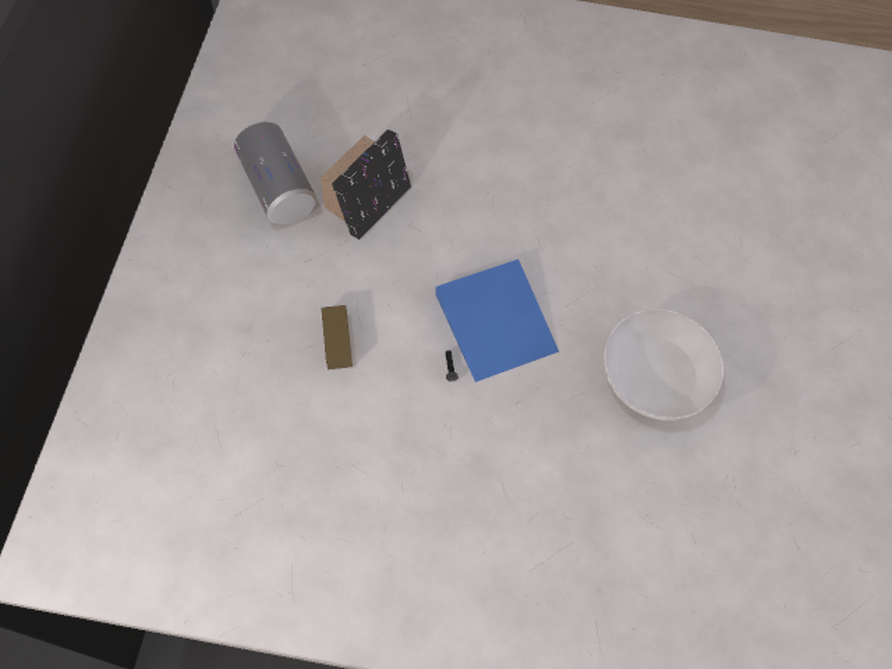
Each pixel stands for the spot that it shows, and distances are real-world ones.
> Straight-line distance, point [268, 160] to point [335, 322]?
22.5 centimetres
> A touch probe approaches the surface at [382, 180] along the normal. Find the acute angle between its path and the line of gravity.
76 deg
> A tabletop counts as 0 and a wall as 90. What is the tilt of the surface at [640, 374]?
0 deg
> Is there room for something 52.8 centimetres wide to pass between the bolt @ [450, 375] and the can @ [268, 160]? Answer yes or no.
no
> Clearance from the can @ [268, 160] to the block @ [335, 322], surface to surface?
13.9 centimetres
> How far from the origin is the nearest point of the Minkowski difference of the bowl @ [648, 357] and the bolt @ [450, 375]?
17.0 centimetres
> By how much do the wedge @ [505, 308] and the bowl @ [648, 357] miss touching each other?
5.8 centimetres
